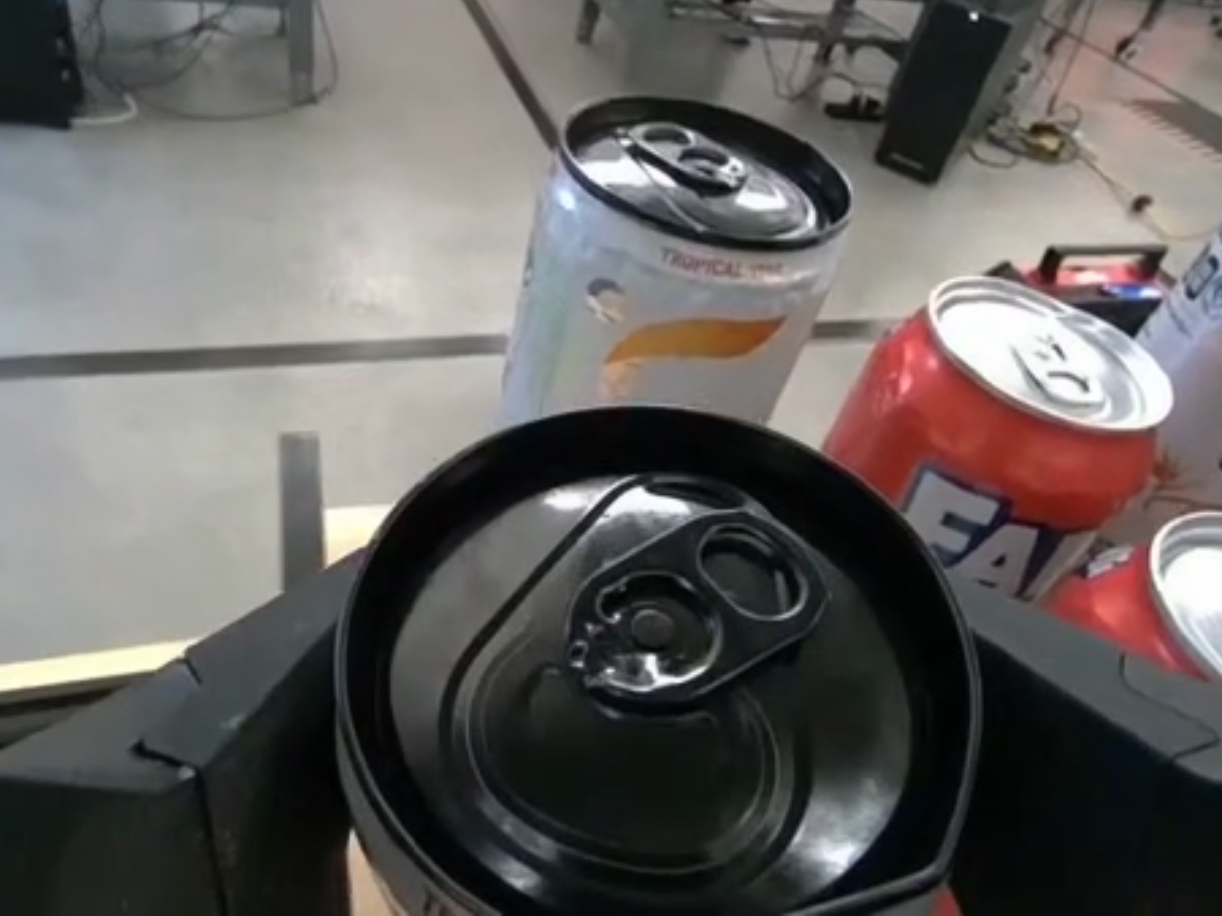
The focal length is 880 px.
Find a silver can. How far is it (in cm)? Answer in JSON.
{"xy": [667, 266], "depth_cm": 14.1}
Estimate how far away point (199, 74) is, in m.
2.789
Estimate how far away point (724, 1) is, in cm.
339.7
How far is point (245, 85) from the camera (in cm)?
278.2
